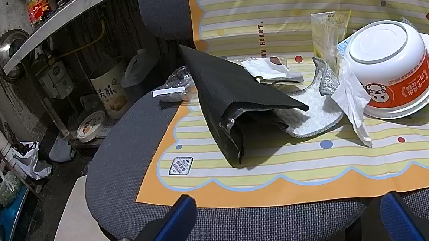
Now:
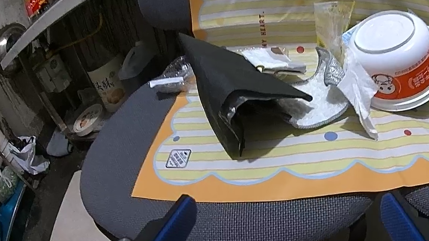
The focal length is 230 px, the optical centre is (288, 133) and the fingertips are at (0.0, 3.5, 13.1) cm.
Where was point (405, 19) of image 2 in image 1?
[398, 29]
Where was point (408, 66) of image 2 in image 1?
[400, 76]
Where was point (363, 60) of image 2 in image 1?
[358, 70]
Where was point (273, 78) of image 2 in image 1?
[271, 88]
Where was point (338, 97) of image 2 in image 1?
[334, 106]
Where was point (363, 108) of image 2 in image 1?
[357, 117]
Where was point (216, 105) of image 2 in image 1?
[216, 115]
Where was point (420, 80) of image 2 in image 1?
[413, 88]
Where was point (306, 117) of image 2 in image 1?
[302, 126]
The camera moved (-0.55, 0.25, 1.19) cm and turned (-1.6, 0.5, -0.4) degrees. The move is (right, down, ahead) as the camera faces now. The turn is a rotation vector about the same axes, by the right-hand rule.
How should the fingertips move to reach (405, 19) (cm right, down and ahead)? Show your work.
Same point in image 1: (398, 29)
Lens distortion: too large to triangulate
Depth by eye ≈ 23.7 cm
Right of the camera ≈ 14.8 cm
Down from the camera ≈ -14.5 cm
From the fingertips = (right, down, depth) − fingertips = (14.8, -14.5, 23.7) − (0.0, 3.5, 13.1) = (14.8, -18.0, 10.6) cm
Would closing now pinch that exact spot? no
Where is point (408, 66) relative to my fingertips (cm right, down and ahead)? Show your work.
Same point in image 1: (400, 76)
Lens distortion: too large to triangulate
Depth by eye ≈ 22.6 cm
Right of the camera ≈ 13.5 cm
Down from the camera ≈ -7.6 cm
From the fingertips = (right, down, depth) − fingertips = (13.5, -7.6, 22.6) − (0.0, 3.5, 13.1) = (13.5, -11.1, 9.5) cm
Would closing now pinch that exact spot? no
